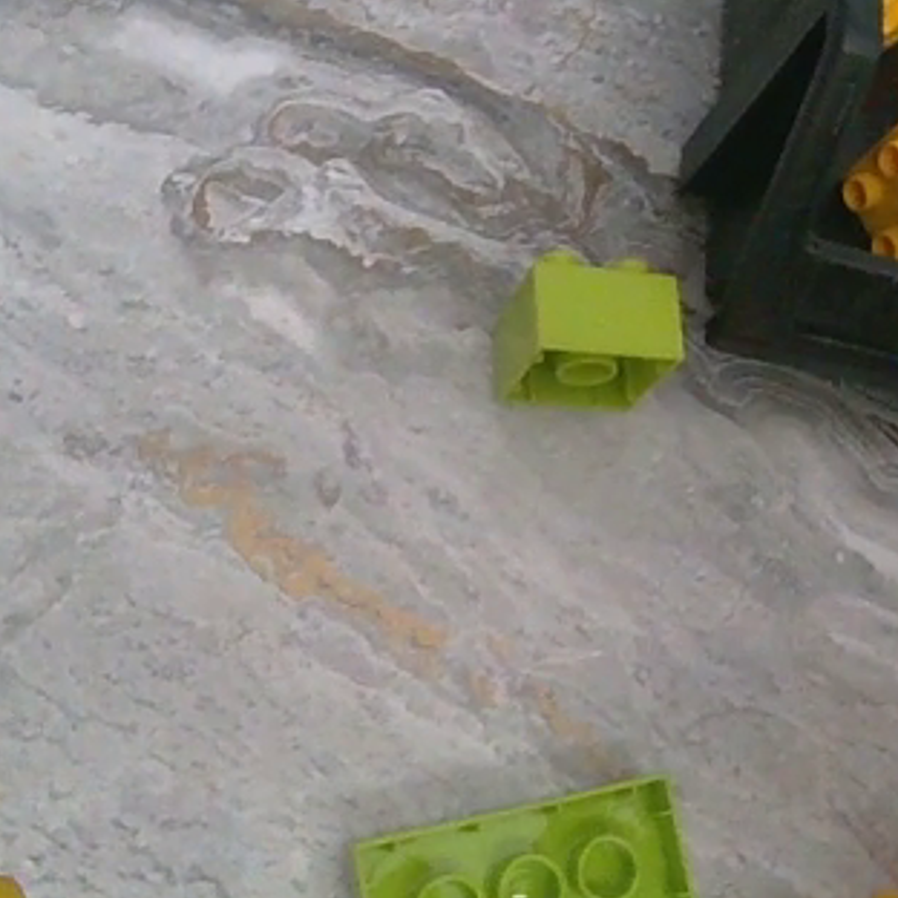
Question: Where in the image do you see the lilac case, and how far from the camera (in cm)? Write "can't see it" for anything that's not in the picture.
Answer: can't see it

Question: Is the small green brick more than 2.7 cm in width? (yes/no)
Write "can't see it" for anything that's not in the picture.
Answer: yes

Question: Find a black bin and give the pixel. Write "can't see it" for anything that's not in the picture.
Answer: 775,171

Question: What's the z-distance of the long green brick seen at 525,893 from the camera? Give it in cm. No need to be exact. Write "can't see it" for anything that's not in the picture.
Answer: 22 cm

